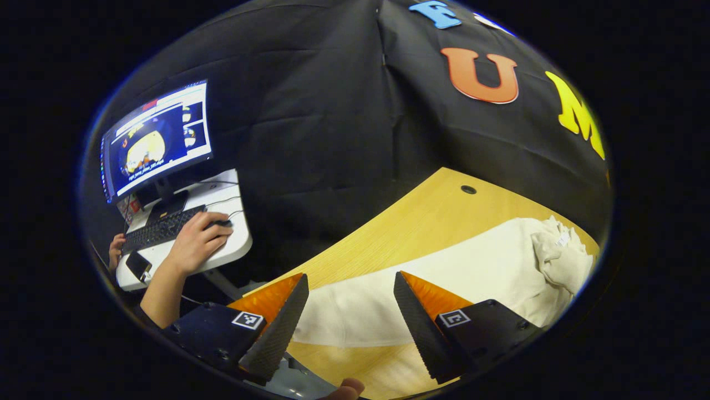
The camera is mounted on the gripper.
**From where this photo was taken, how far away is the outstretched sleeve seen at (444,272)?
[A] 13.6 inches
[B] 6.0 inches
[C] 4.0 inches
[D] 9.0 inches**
[D] 9.0 inches

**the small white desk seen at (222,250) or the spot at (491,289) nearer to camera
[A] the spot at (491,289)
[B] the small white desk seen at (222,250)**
[A] the spot at (491,289)

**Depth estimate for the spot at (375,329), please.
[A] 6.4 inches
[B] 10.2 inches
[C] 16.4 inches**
[A] 6.4 inches

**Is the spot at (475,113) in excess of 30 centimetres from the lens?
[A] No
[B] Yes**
[B] Yes

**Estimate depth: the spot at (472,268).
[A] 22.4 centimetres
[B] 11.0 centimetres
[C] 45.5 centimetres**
[A] 22.4 centimetres

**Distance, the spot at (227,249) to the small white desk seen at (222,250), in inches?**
0.5 inches

